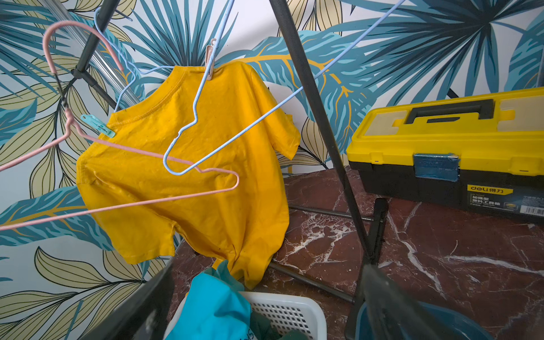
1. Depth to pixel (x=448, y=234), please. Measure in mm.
395 mm.
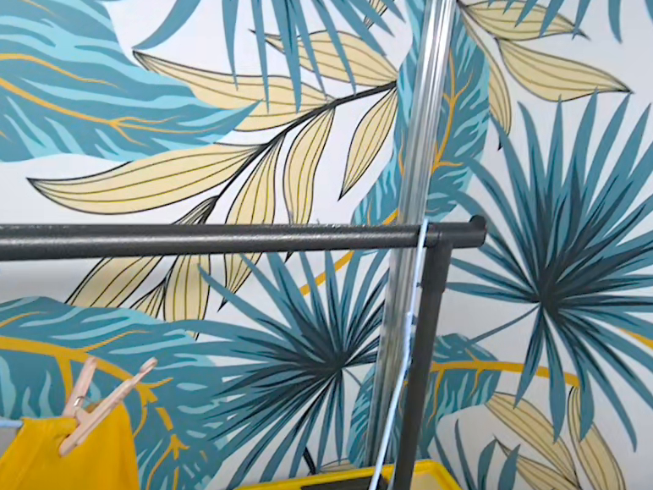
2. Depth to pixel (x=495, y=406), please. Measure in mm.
879 mm.
